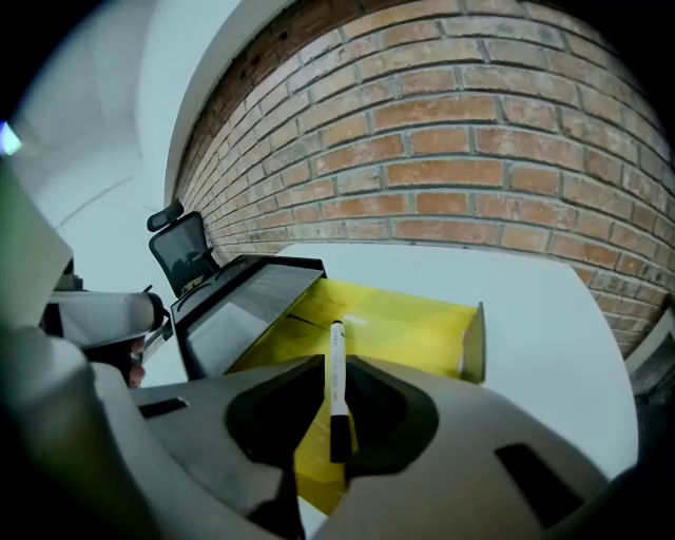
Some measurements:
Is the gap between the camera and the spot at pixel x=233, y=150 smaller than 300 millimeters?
No.
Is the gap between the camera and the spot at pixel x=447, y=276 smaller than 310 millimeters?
Yes.
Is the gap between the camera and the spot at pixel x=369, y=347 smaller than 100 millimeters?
No.
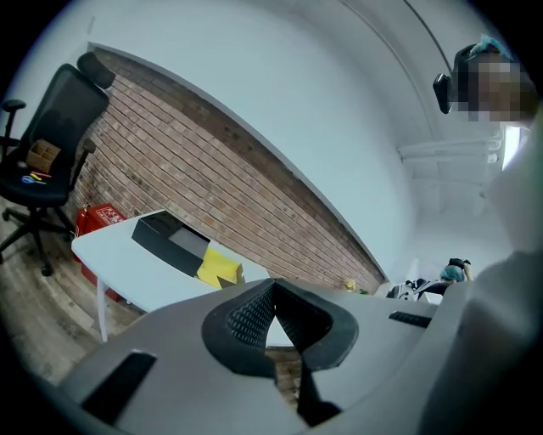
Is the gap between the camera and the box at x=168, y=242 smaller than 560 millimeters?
Yes.
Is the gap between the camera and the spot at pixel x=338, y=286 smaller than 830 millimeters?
No.
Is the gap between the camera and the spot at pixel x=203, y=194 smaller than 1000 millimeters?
Yes.
